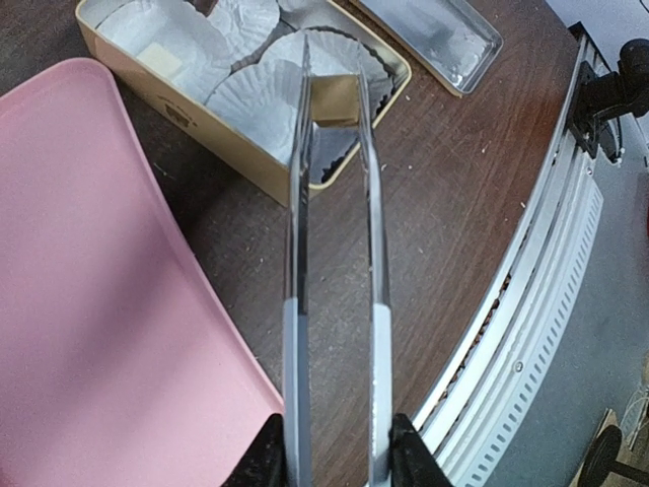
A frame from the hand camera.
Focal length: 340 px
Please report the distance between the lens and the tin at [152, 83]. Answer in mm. It's roughly 150 mm from the lens.
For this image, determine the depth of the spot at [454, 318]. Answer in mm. I'd estimate 254 mm.
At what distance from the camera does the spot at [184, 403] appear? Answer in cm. Maybe 17.8 cm.
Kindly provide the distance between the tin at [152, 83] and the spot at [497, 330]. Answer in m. 0.312 m
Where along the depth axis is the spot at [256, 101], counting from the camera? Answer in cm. Roughly 20.0 cm.
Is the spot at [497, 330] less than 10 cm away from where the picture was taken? No
